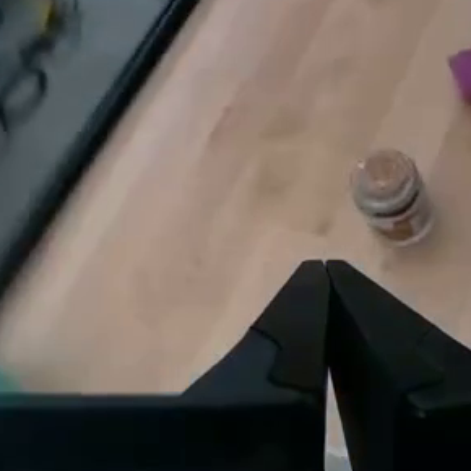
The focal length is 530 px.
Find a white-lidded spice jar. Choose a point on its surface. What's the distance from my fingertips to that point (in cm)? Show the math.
Where the fingertips would meet: at (316, 287), depth ≈ 11.0 cm
White-lidded spice jar: at (390, 198), depth ≈ 28.8 cm
Ahead = object depth - fingertip depth = 28.8 - 11.0 = 17.8 cm
Right of the fingertips ≈ 5.7 cm
Down from the fingertips ≈ -1.7 cm
Distance = sqrt(ahead^2 + right^2 + down^2) = sqrt(17.8^2 + 5.7^2 + (-1.7)^2) = 18.8 cm
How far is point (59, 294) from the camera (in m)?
0.42
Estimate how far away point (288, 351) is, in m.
0.07
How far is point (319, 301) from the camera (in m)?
0.08
